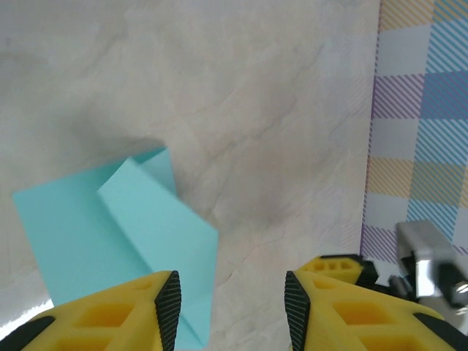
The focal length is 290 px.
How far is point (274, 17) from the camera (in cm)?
27.6
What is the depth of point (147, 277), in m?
0.08
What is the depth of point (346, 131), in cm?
47.8
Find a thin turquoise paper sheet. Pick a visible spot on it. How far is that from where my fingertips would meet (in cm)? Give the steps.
Where the fingertips would meet: at (232, 285), depth ≈ 9.3 cm
Thin turquoise paper sheet: at (106, 226), depth ≈ 17.6 cm
Forward = object depth - fingertip depth = 17.6 - 9.3 = 8.3 cm
Right of the fingertips ≈ -7.7 cm
Down from the fingertips ≈ -0.4 cm
Straight-line distance = √(forward² + right² + down²) = √(8.3² + (-7.7)² + (-0.4)²) = 11.3 cm
